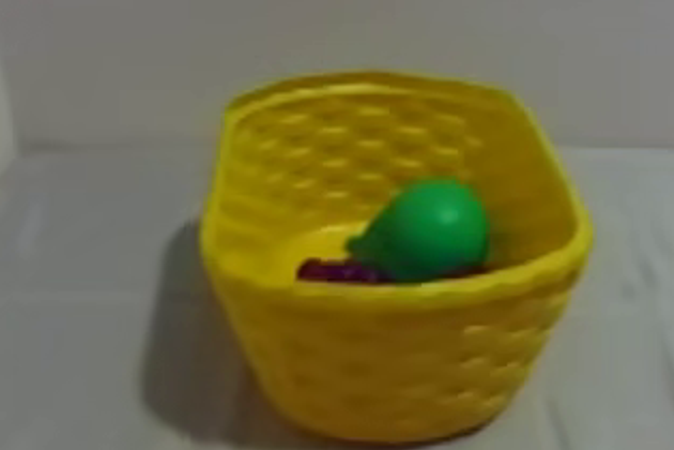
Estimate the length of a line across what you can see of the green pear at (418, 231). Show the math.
Real size ≈ 9.5 cm
Edge pixels: (347, 246), (487, 218)
Size in the image = √((487 − 347)² + (246 − 218)²) = 143 px
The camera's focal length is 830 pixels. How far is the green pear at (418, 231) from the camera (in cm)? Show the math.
Depth = focal length × real size ÷ size in the image = 830 × 9.5 ÷ 143 = 55.1 cm
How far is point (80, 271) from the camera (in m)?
0.58
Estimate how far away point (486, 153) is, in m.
0.54
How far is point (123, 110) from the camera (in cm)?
71.6
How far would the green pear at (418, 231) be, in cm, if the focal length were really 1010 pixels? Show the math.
Depth = focal length × real size ÷ size in the image = 1010 × 9.5 ÷ 143 = 67.1 cm
